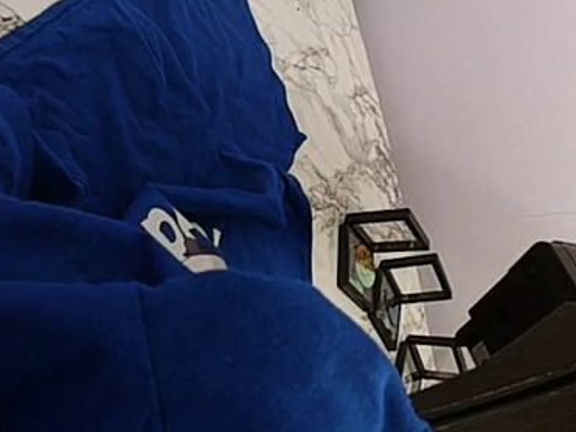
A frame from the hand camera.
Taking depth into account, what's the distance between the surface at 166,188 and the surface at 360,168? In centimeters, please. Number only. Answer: 38.4
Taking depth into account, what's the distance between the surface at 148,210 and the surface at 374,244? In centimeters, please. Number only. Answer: 36.9
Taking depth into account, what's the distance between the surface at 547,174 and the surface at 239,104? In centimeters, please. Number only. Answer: 52.0
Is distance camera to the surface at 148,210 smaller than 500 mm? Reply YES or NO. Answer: YES
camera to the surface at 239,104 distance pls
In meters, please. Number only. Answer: 0.399
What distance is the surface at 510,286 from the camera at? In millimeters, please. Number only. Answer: 168
